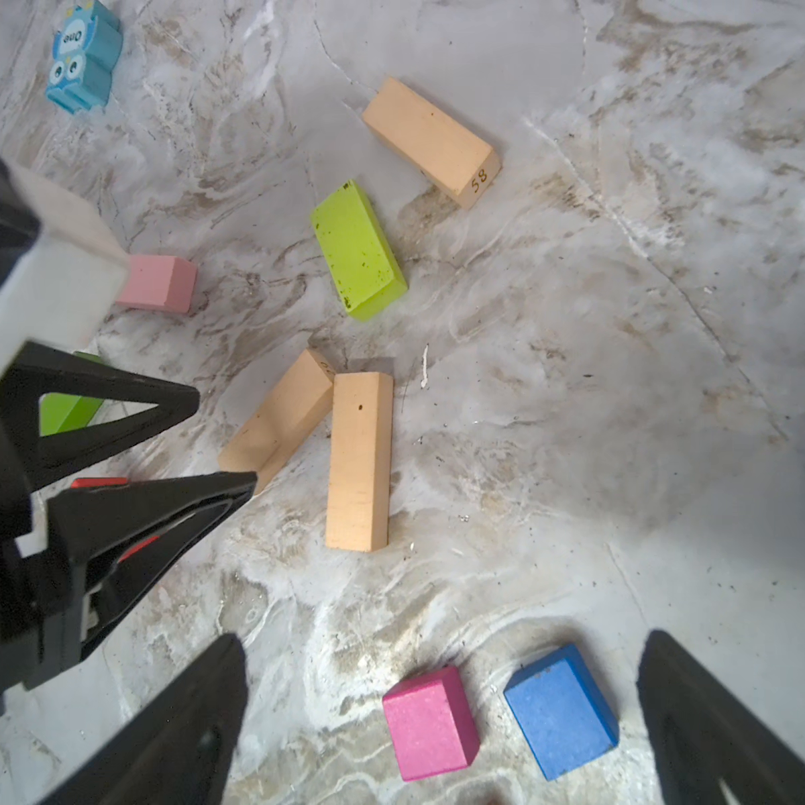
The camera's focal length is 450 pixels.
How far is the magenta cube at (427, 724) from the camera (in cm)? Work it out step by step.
True span: about 3.3 cm
Endpoints: (391, 735), (471, 713)
Span in pixels = sqrt((471 - 391)^2 + (735 - 713)^2) = 83 px
Distance = focal length * true span / span in pixels = 450 * 3.3 / 83 = 17.9 cm
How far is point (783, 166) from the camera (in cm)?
16.8
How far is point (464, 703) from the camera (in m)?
0.183
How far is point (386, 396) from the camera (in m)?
0.210
